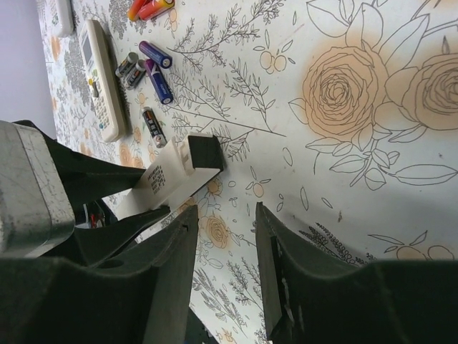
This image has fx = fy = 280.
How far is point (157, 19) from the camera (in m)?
0.233
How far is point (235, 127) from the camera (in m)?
0.184
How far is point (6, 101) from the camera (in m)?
0.646
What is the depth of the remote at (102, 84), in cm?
30.3
